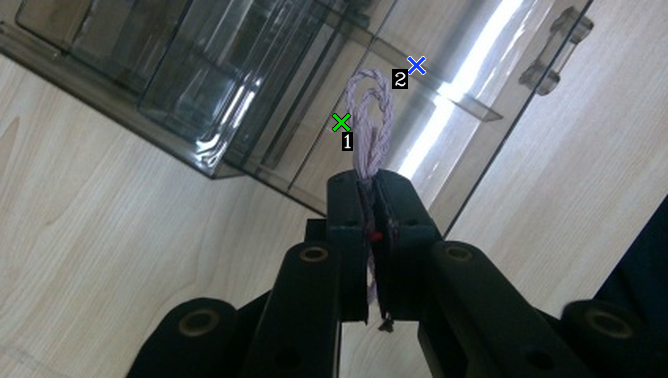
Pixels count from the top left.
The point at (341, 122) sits 22.6 cm from the camera.
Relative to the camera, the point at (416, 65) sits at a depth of 22.1 cm.
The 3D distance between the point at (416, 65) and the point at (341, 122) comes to 6.1 cm.
